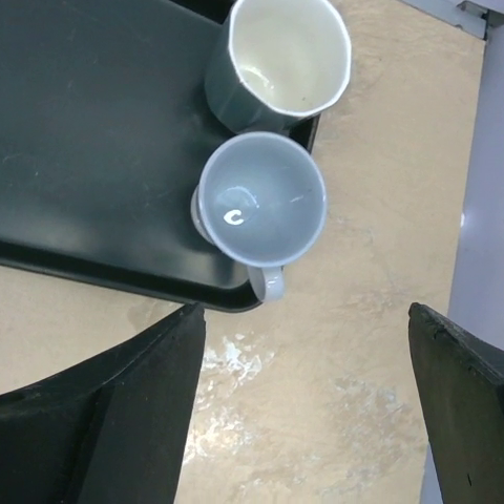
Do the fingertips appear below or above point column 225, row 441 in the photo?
Above
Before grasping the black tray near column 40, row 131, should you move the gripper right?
No
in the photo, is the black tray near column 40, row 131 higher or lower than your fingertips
Higher
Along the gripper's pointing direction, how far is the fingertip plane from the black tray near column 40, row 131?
0.203 m
